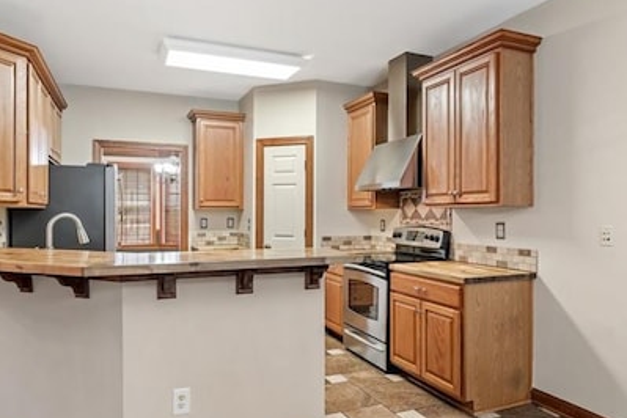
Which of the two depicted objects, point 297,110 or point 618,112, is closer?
point 618,112

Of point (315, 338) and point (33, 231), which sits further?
point (33, 231)

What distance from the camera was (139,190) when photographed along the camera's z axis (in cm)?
625

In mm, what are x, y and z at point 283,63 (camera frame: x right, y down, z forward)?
(-268, -1304, 4181)

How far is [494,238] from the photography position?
3.47 metres

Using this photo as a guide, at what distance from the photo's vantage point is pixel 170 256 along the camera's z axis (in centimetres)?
221

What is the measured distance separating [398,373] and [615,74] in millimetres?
2505

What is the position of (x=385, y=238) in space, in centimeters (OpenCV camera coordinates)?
(77, 31, 493)

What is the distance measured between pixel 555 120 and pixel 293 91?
2849 mm

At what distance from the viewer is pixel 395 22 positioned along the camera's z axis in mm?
3476

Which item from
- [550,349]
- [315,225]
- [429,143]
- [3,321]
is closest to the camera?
[3,321]

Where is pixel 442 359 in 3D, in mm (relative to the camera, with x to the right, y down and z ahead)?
(857, 999, 3046)

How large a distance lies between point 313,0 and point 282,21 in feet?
1.33

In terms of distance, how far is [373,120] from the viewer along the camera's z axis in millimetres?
4589

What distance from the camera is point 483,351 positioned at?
2.94 m

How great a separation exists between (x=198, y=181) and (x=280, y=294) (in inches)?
128

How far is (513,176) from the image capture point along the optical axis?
307cm

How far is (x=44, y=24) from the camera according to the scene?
3493 millimetres

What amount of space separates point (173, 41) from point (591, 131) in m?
3.05

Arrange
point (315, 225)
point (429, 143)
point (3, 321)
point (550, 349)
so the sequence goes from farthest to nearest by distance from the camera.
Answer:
1. point (315, 225)
2. point (429, 143)
3. point (550, 349)
4. point (3, 321)

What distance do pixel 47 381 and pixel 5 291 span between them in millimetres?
527

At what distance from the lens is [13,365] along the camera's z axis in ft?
7.93

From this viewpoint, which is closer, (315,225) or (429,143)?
(429,143)
